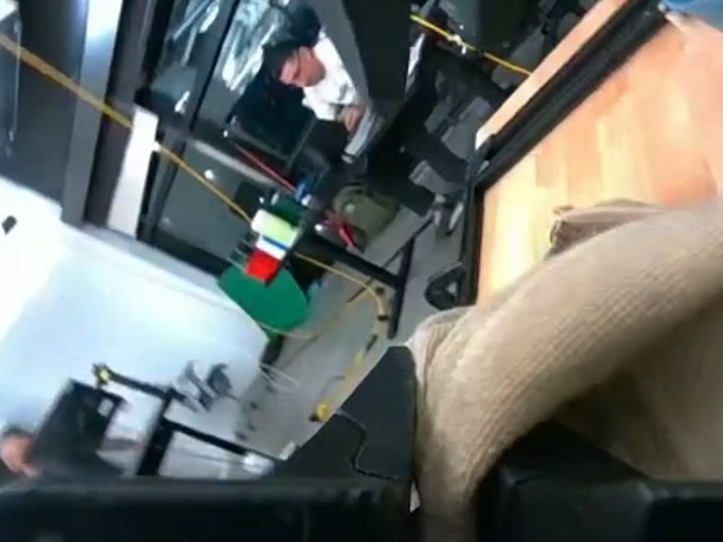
Ranking the surface at (189, 27) and the surface at (603, 91) by depth, the farther comes out as the surface at (189, 27).
The depth at the surface at (189, 469) is 4.05 metres.
The z-distance from the camera to the surface at (260, 49) is 3.99 metres.
The distance from the camera to the surface at (22, 306) is 4.63 metres.
Looking at the surface at (372, 460) and the surface at (643, 188), the camera sits closer to the surface at (372, 460).
A string stretched from the surface at (189, 469) to the surface at (603, 91) would measure 4.14 metres.
